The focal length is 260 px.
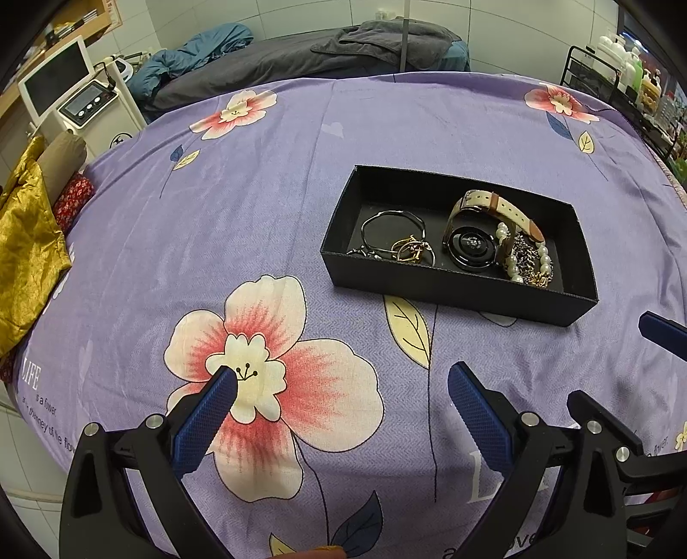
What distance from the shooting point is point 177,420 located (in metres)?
0.06

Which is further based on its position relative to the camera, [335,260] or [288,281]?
[288,281]

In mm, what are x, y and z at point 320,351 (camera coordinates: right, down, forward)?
(-15, 42, 172)

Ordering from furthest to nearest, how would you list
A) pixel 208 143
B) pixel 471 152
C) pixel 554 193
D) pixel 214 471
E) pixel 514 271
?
pixel 208 143 > pixel 471 152 > pixel 554 193 > pixel 514 271 > pixel 214 471

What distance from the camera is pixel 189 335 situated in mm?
184

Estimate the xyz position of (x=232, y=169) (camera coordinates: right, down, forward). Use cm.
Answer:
(-13.9, -15.0, 28.5)

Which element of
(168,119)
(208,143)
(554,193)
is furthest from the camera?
(168,119)

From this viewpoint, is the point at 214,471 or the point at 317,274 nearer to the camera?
the point at 214,471

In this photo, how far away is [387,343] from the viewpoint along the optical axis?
0.562 feet

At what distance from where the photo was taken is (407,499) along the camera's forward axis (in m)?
0.12

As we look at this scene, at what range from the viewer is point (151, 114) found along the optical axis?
2.900 ft

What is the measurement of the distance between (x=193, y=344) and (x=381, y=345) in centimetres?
14.3

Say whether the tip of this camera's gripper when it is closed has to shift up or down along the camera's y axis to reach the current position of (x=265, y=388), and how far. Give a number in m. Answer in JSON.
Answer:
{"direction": "down", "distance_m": 0.030}

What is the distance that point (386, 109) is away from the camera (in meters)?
0.31

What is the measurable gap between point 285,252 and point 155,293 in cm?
13.8

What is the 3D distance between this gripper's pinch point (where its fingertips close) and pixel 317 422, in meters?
0.05

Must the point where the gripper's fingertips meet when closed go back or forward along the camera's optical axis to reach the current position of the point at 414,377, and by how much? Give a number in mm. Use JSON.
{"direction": "forward", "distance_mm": 28}

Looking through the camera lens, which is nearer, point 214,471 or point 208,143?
point 214,471

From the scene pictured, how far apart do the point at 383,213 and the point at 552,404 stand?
0.679ft

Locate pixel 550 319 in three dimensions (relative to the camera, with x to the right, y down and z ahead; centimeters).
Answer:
(15.1, 2.2, 14.8)

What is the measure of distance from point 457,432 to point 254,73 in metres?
1.04

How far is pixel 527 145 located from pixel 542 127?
8.5 centimetres

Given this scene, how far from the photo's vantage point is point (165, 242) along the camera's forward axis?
0.785 ft

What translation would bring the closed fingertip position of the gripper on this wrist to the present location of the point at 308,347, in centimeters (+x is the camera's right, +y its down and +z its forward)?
(-2.3, 0.4, 4.4)

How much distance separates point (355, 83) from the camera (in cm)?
36.6

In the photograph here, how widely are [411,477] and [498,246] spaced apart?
0.589ft

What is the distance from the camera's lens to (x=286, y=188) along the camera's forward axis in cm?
25.5
